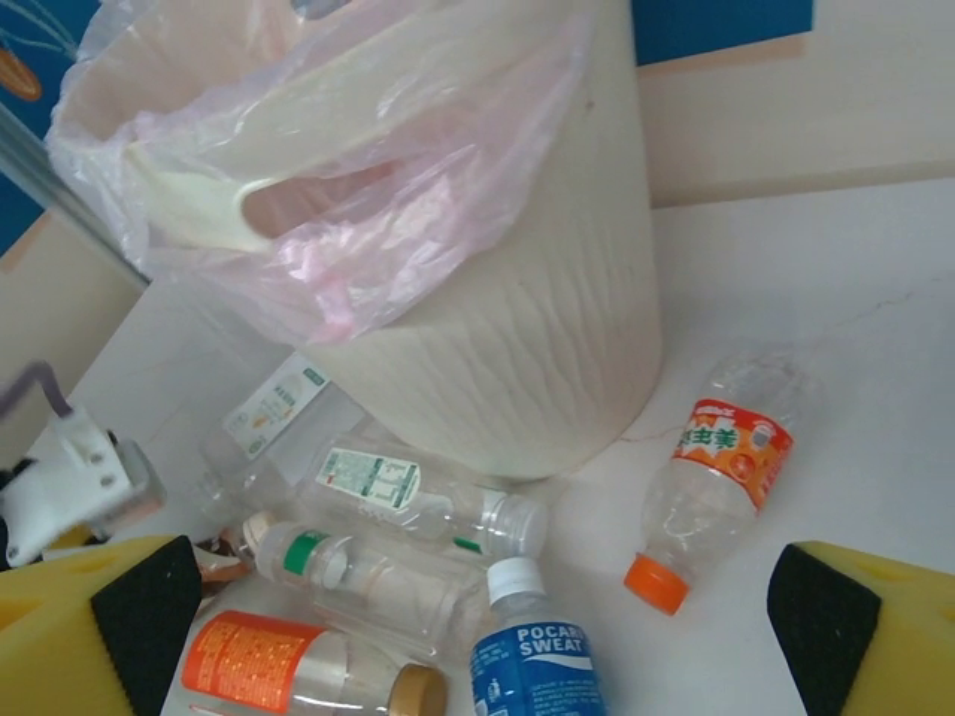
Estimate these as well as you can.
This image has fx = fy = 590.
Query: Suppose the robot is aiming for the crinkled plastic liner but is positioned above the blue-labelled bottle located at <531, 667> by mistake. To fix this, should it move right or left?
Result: Left
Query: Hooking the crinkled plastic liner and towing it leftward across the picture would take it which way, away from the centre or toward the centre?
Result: Away from the centre
